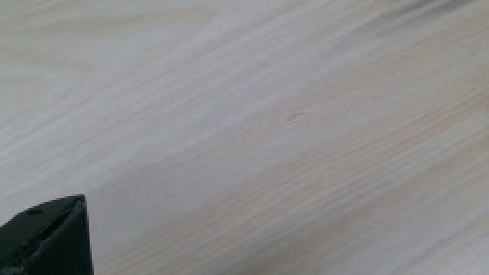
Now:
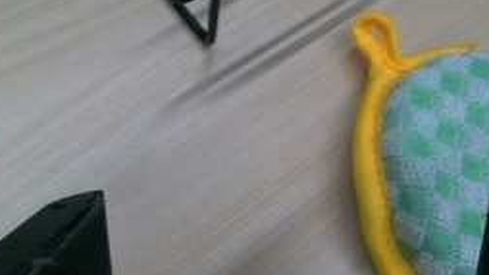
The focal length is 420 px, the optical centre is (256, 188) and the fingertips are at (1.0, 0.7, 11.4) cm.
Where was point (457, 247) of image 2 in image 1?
out of view
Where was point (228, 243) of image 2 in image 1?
[409, 152]
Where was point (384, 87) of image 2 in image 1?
out of view
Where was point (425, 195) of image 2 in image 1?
out of view
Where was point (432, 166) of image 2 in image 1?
out of view
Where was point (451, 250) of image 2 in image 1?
out of view
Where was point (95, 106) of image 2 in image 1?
[300, 18]
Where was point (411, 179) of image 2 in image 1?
out of view
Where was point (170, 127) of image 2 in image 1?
[362, 46]
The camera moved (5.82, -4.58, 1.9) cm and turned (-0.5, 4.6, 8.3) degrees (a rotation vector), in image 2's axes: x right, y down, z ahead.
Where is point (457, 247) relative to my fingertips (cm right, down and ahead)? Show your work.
Match in image 1: out of view, so can't triangulate
Depth by eye ≈ 14.6 cm
Right of the camera = (x − centre x) × depth / focal length = (457 − 256) × 14.6 / 420 = 7.0 cm
Down from the camera = (y − centre y) × depth / focal length = (247 − 188) × 14.6 / 420 = 2.1 cm
Offset = (right, down, depth) − fingertips = (7.0, 2.1, 14.6) − (1.0, 0.7, 11.4) = (6.0, 1.4, 3.2) cm
Between the fingers? no
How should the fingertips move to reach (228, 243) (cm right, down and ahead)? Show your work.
Match in image 1: (409, 152)
Lens distortion: small
With the camera's turn undone = (409, 152) rotated by (0.5, -4.6, -8.3) degrees = (365, 130)
Parallax in x = 365 − 228 = 137 px
Pixels from centre = 365 − 256 = 109 px
Depth = (focal length × move right − pixels from centre × move ahead) / parallax = (420 × 5.82 − 109 × 1.9) / 137 = (2444.4 − 207.1) / 137 = 2237.3 / 137 = 16.3 cm
Right of the camera = (x − centre x) × depth / focal length = (228 − 256) × 16.3 / 420 = -1.1 cm
Down from the camera = (y − centre y) × depth / focal length = (243 − 188) × 16.3 / 420 = 2.1 cm
Offset = (right, down, depth) − fingertips = (-1.1, 2.1, 16.3) − (1.0, 0.7, 11.4) = (-2.1, 1.4, 4.9) cm
Between the fingers? no
